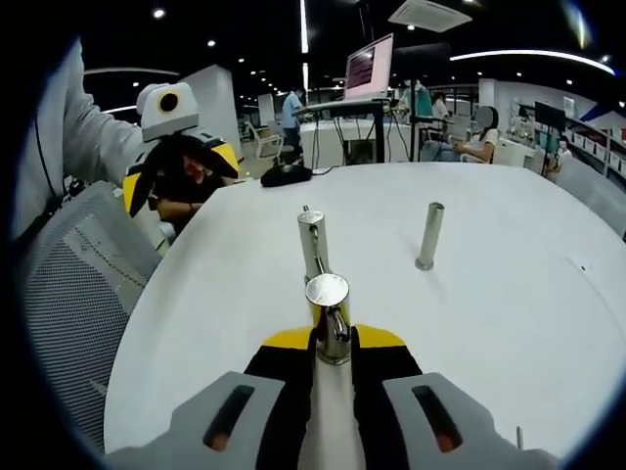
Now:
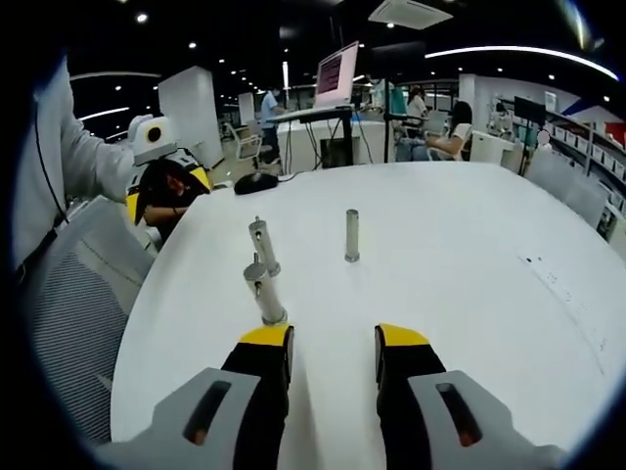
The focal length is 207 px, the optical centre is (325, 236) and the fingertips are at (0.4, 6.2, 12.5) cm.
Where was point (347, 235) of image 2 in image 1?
[425, 236]
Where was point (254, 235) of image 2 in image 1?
[307, 230]
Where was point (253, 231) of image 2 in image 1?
[305, 225]
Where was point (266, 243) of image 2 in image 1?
[321, 242]
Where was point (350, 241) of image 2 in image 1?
[427, 243]
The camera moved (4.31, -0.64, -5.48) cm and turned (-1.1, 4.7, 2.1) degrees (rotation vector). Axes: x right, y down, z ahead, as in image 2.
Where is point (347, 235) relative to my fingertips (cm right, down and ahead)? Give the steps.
Same point in image 1: (425, 236)
Lens distortion: too large to triangulate
Estimated depth ≈ 23.0 cm
Right of the camera = (x − centre x) × depth / focal length = (347 − 325) × 23.0 / 207 = 2.4 cm
Down from the camera = (y − centre y) × depth / focal length = (235 − 236) × 23.0 / 207 = -0.1 cm
From the fingertips = (right, down, depth) − fingertips = (2.4, -0.1, 23.0) − (0.4, 6.2, 12.5) = (2.0, -6.3, 10.5) cm
If I closed now, would that point be between the fingertips? no
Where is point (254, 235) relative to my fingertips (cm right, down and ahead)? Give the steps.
Same point in image 1: (307, 230)
Lens distortion: small
With the camera's turn undone = (307, 230) rotated by (1.1, -4.7, -2.1) degrees = (289, 227)
Disparity in x = 289 − 254 = 35 px
Pixels from centre = 289 − 325 = -36 px
Depth = (focal length × move right − pixels from centre × move ahead) / disparity = (207 × 4.31 − (-36) × (-5.48)) / 35 = (892.17 − 197.28) / 35 = 694.89 / 35 = 19.9 cm
Right of the camera ≈ -7.0 cm
Down from the camera ≈ -0.1 cm
From the fingertips = (right, down, depth) − fingertips = (-7.0, -0.1, 19.9) − (0.4, 6.2, 12.5) = (-7.4, -6.3, 7.4) cm
If I closed now, would that point be between the fingertips? no
